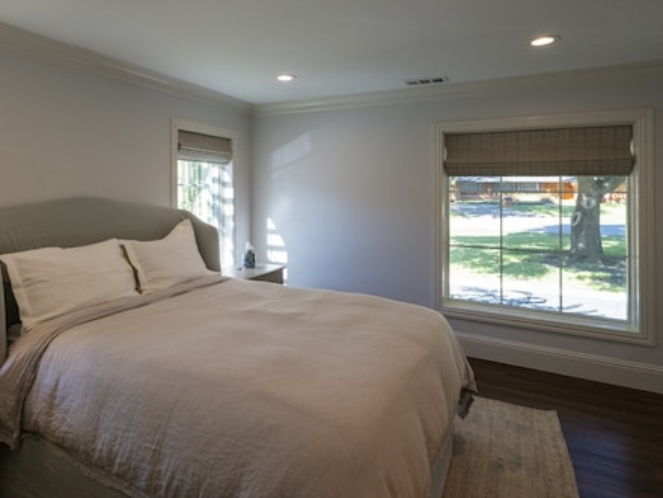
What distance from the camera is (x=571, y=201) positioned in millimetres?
3830

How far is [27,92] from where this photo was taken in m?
2.52

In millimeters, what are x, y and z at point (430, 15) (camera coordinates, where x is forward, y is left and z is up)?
(2414, -524, 1264)

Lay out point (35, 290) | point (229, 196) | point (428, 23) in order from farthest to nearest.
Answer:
point (229, 196) → point (428, 23) → point (35, 290)

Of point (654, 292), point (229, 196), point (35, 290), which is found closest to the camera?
point (35, 290)

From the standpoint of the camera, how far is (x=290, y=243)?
4.67 meters

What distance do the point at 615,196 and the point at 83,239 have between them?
3.99m

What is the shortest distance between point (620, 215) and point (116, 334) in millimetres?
3745

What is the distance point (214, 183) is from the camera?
4.35 metres

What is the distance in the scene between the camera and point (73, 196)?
2817 millimetres

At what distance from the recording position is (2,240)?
7.47ft

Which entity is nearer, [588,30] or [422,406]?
[422,406]

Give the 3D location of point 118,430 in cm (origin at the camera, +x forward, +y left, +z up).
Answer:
(155, 77, -66)

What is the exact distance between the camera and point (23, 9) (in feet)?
6.95

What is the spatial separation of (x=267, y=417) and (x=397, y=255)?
9.88ft

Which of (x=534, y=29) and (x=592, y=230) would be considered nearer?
(x=534, y=29)

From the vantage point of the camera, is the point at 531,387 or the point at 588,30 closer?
the point at 588,30

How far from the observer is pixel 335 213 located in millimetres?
4417

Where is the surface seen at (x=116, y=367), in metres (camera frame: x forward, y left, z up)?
(1.65, 0.83, -0.46)

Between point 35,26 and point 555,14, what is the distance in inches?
114

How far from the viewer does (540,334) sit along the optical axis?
12.8 ft

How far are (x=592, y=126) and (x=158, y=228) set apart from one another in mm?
3476

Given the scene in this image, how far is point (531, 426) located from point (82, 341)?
8.71 ft
